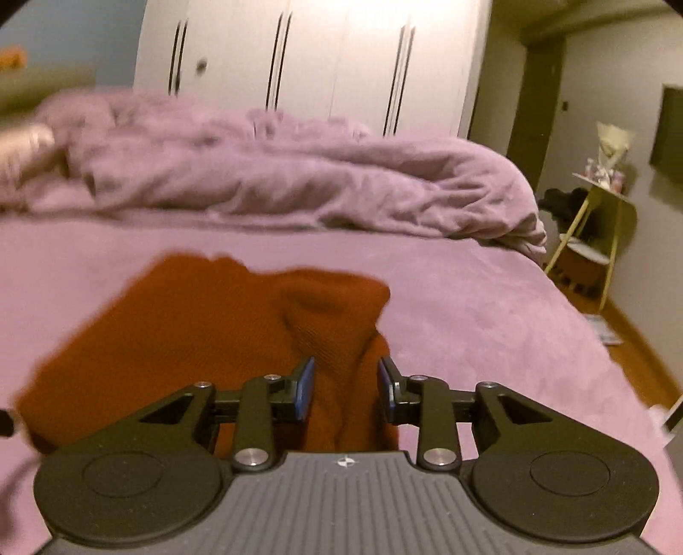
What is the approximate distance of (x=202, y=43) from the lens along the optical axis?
157.2cm

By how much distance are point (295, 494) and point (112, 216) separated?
626mm

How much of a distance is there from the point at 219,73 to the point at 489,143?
2941mm

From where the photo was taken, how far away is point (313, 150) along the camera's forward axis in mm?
591

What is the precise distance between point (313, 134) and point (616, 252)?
190.6cm

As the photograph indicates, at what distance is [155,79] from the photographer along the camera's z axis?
5.535 ft

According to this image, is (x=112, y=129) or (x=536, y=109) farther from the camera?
(x=536, y=109)

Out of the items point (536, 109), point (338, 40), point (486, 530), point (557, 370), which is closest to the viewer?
point (486, 530)

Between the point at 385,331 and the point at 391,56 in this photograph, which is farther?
the point at 391,56

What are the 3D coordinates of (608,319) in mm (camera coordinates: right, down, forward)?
(1574, 183, 1421)

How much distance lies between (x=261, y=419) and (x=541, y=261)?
69.5 centimetres

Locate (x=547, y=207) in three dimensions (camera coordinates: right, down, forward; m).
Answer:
(1.373, -0.557, 1.804)

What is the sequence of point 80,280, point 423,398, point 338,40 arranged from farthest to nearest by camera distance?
point 338,40, point 80,280, point 423,398

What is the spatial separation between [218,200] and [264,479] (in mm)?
513

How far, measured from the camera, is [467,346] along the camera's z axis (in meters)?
0.295

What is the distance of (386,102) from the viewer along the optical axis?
1.759 metres

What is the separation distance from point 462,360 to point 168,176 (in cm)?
53.7

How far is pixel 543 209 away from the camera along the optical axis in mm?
1840

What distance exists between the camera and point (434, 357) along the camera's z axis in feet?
0.910

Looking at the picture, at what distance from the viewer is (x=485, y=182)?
551mm

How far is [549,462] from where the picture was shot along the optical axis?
0.047 metres

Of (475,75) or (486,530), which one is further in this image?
(475,75)

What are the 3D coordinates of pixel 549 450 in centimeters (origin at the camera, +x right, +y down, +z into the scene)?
(4.3, 3.4, 5.1)
